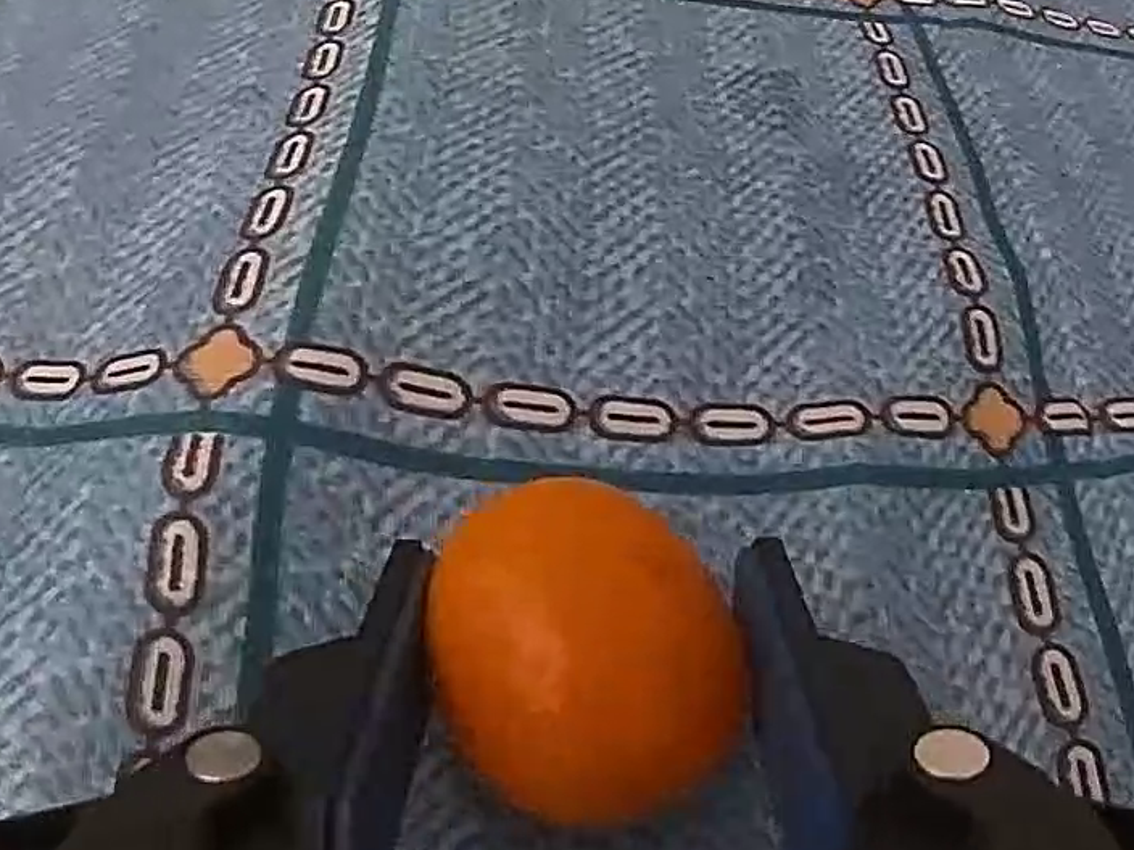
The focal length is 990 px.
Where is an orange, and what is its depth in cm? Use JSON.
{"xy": [583, 643], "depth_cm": 9.6}
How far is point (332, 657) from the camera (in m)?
0.096
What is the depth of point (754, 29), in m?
0.225
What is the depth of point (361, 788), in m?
0.079
